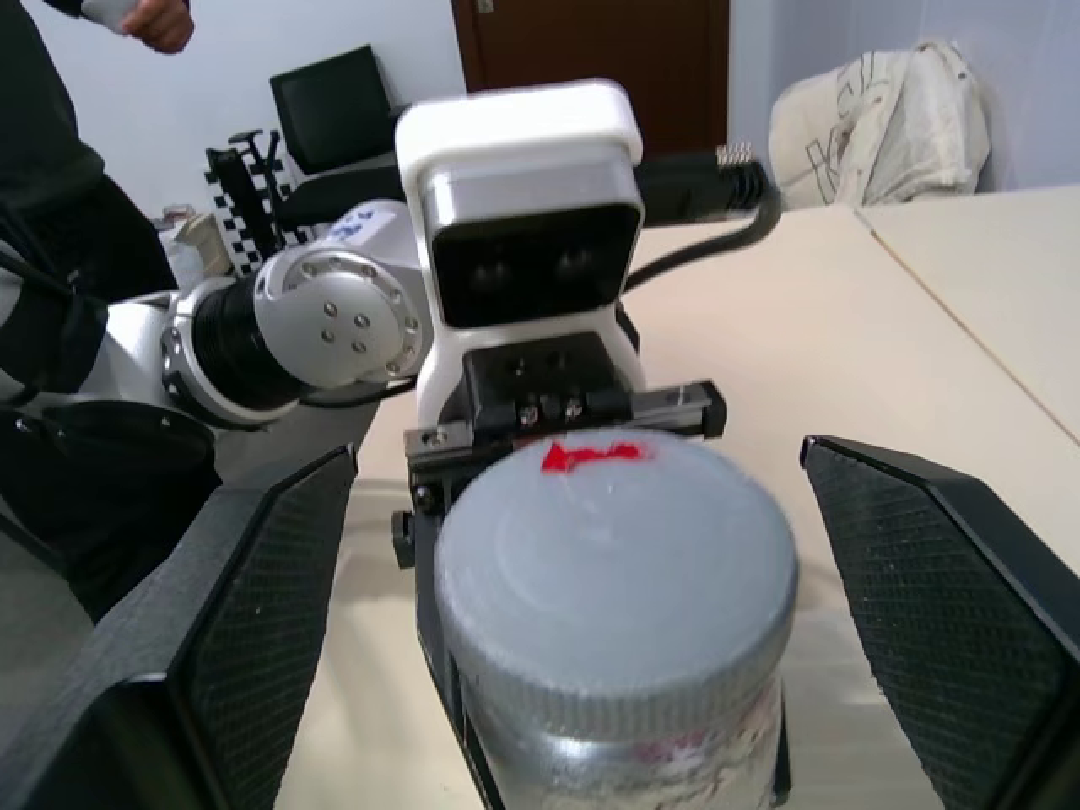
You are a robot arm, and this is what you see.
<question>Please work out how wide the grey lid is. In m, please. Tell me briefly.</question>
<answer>Probably around 0.041 m.</answer>
